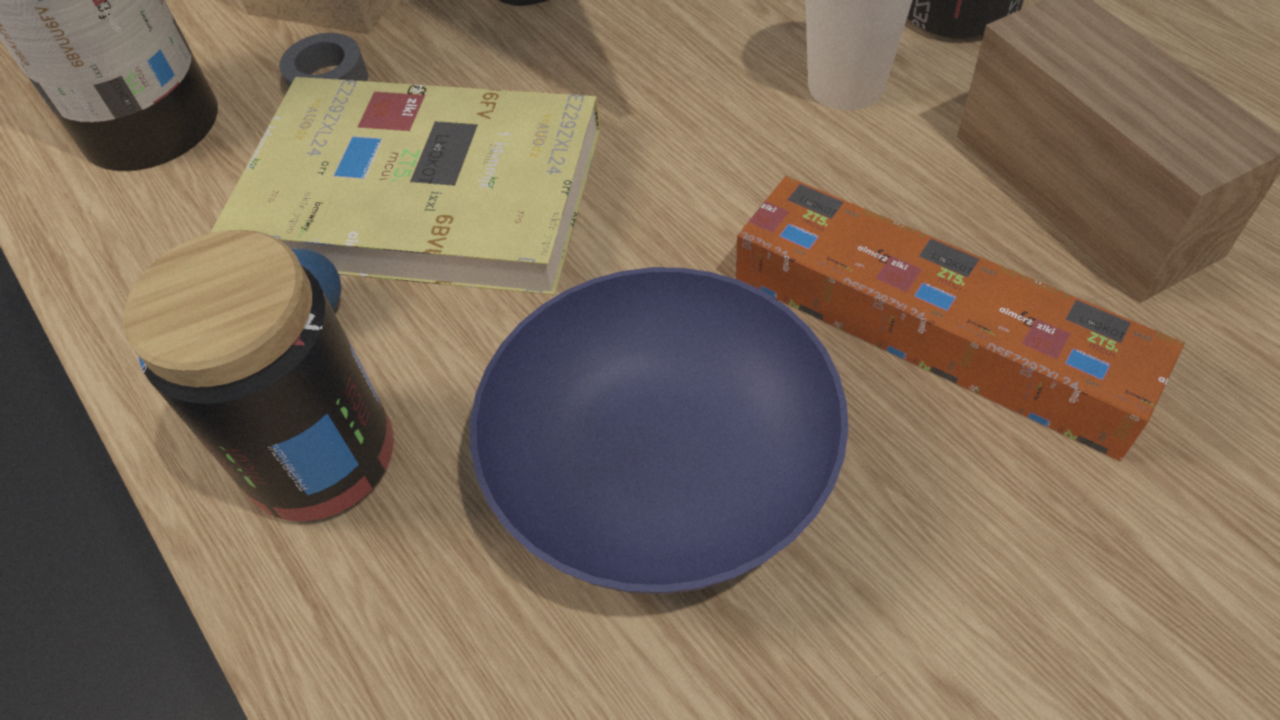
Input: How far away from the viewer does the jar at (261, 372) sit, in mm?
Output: around 373 mm
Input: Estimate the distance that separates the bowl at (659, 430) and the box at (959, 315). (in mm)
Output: around 150 mm
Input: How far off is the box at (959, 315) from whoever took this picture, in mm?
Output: around 460 mm
